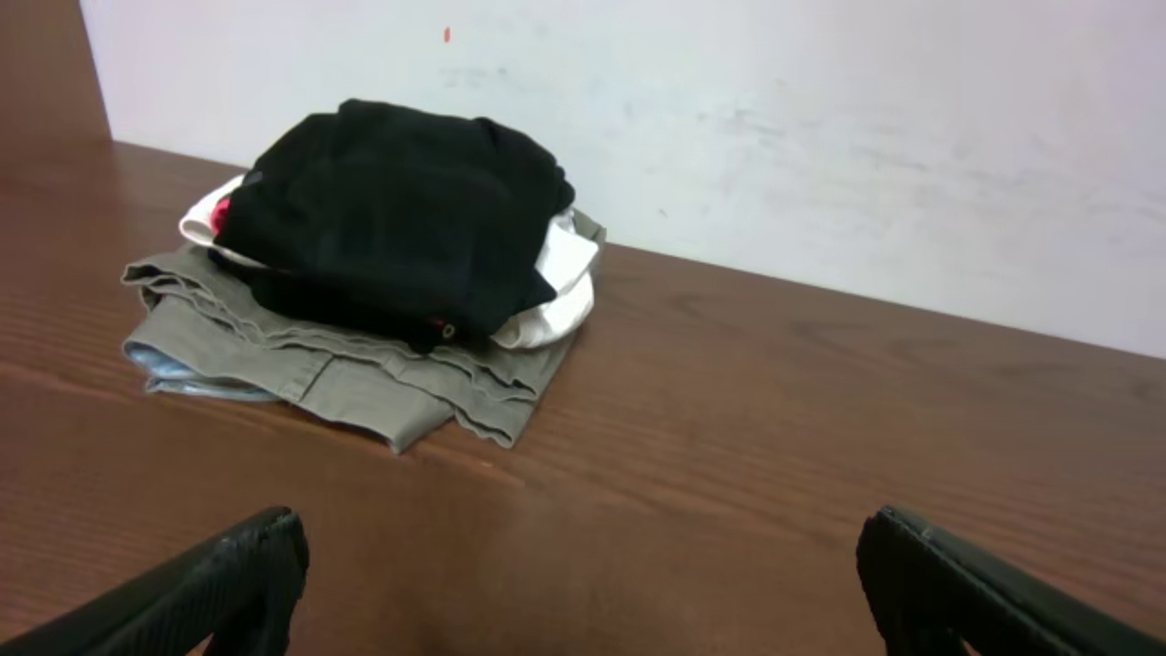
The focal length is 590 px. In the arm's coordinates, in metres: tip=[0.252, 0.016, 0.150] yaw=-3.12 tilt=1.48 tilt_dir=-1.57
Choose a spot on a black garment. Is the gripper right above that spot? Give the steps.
Black garment: pixel (401, 201)
Spot straight below the gripper: below the picture
Gap right in the picture ≈ -0.102 m
Gap up in the picture ≈ 0.274 m
Picture right, in the arm's axes = (cos(yaw), sin(yaw)) = (cos(-3.12), sin(-3.12)) = (-1.000, -0.022)
Picture up, in the arm's axes = (-sin(yaw), cos(yaw)) = (0.022, -1.000)
Move = gap right · picture right + gap up · picture up = -0.102 · (-1.000, -0.022) + 0.274 · (0.022, -1.000) = (0.108, -0.272) m
Goal = tip + move = (0.252, 0.016) + (0.108, -0.272) = (0.360, -0.256) m
Distance to move = √(0.108² + (-0.272)²) = 0.293 m
Lined up (within 0.02 m)? 0.293 ≥ 0.02, so no
